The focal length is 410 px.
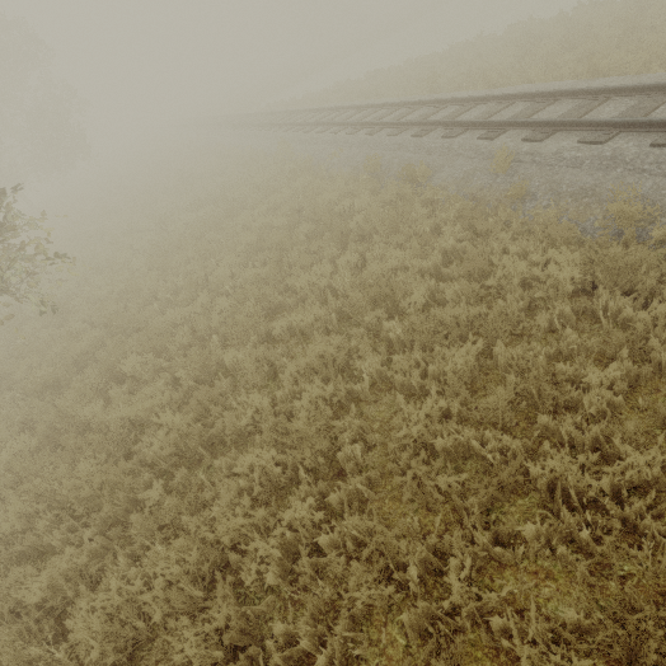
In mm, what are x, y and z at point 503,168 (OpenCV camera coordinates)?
(3161, -3035, 7381)

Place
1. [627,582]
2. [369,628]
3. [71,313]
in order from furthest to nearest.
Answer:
[71,313]
[369,628]
[627,582]

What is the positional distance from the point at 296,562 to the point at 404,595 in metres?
1.25

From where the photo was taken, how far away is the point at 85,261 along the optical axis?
15.1 m

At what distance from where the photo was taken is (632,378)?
409cm

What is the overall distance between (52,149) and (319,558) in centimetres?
3437

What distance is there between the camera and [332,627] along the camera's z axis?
137 inches

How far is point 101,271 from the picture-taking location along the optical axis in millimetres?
13468

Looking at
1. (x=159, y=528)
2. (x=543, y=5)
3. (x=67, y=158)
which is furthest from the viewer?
(x=67, y=158)

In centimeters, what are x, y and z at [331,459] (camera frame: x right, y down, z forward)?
(-1, 151, 486)

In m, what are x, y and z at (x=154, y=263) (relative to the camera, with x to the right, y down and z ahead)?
(-4.83, -1.89, 11.19)

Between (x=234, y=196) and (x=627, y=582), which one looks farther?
(x=234, y=196)

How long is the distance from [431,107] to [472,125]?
12.3 feet

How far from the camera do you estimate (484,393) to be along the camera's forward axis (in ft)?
15.6

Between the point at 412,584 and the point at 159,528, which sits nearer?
the point at 412,584

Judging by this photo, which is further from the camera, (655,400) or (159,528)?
(159,528)

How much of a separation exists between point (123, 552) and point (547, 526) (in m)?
4.48

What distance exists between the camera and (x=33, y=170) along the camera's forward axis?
30.4m

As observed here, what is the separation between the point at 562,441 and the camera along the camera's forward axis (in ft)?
13.0

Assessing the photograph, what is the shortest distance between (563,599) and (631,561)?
0.61m

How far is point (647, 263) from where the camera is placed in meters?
4.72

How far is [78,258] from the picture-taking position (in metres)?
15.8
